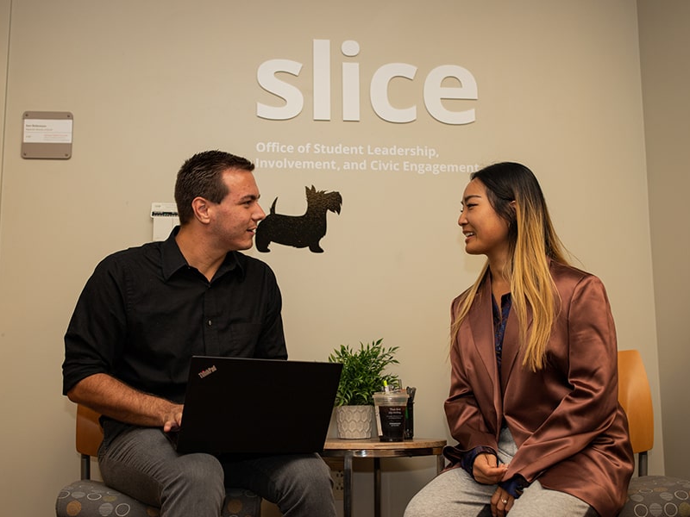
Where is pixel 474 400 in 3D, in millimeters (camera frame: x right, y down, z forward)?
(402, 439, 2364)

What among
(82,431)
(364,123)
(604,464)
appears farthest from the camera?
(364,123)

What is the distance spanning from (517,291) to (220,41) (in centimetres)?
174

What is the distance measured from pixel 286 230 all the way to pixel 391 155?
21.4 inches

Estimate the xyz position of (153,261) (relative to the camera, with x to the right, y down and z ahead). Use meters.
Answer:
(-0.61, 0.01, 2.48)

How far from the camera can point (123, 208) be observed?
308cm

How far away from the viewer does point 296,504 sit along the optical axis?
2.15 meters

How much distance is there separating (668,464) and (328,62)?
2.19 m

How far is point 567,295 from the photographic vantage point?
7.15 feet

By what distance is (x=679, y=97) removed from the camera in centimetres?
311

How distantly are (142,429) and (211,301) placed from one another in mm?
459

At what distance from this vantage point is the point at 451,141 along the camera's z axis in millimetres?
3256

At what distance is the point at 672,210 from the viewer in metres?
3.14

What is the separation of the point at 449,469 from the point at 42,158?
199 centimetres

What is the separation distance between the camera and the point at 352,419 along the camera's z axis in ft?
9.17

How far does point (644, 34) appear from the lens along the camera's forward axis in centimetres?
337

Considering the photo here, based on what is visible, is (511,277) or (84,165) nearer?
(511,277)

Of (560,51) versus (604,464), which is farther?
(560,51)

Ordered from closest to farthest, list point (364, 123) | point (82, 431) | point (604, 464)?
point (604, 464) < point (82, 431) < point (364, 123)

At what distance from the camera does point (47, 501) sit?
2.92 meters

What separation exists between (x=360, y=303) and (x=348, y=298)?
51 mm

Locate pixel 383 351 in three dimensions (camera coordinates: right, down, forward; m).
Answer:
(0.16, 0.38, 3.11)
